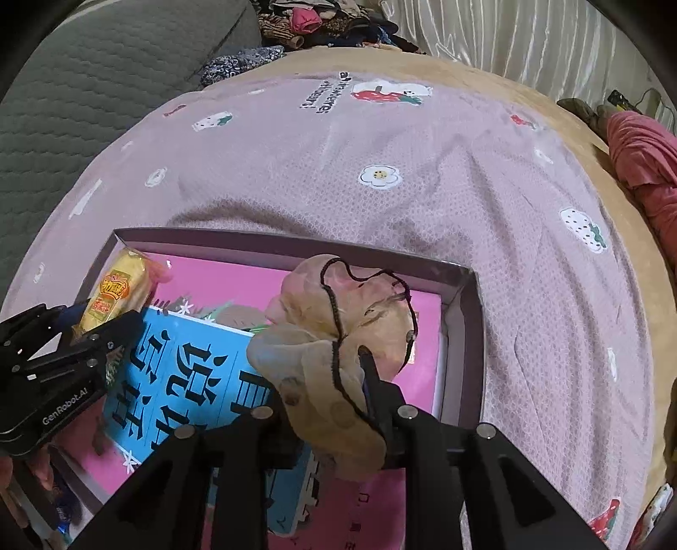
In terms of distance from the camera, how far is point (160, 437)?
12.1cm

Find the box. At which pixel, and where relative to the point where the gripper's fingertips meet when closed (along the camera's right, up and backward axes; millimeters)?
(469, 338), offset (71, 13, 2)

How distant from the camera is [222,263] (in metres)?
0.179

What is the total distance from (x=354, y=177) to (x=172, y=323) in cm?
18.6

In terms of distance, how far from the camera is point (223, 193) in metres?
0.208

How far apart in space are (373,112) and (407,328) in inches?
12.22

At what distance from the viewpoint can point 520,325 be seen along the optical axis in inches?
5.51

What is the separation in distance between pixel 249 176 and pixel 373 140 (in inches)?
5.26

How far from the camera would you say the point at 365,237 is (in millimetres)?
176

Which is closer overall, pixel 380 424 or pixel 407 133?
pixel 380 424

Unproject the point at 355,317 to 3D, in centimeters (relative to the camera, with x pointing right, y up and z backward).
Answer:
(0.8, -0.9, -10.9)

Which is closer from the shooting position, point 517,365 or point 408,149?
point 517,365

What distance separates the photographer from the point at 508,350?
0.134 meters

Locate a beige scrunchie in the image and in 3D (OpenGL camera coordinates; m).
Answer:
(334, 338), at (-0.001, -0.016, -0.099)

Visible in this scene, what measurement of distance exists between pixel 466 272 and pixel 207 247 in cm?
17.6

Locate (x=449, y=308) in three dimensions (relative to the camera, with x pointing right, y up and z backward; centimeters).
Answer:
(6.9, -0.8, -14.8)

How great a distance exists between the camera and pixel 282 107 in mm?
311

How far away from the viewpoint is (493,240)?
0.557 ft
